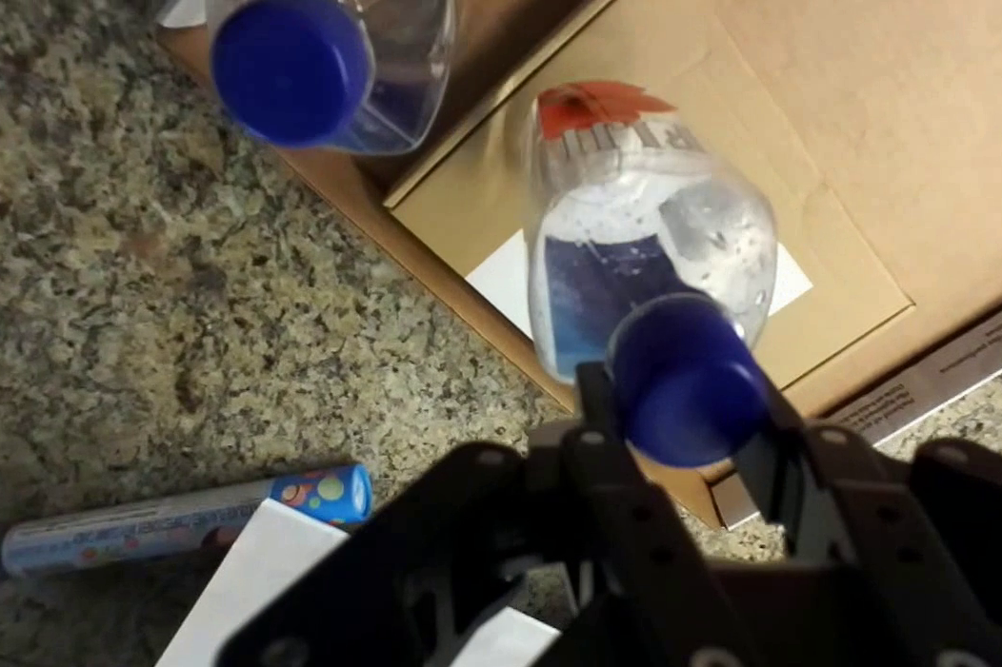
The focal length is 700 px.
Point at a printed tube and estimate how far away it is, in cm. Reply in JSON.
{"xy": [186, 519], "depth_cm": 42.1}
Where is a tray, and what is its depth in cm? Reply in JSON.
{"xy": [926, 170], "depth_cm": 35.5}
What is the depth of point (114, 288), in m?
0.37
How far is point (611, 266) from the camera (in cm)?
18.6
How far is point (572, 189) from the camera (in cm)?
18.6
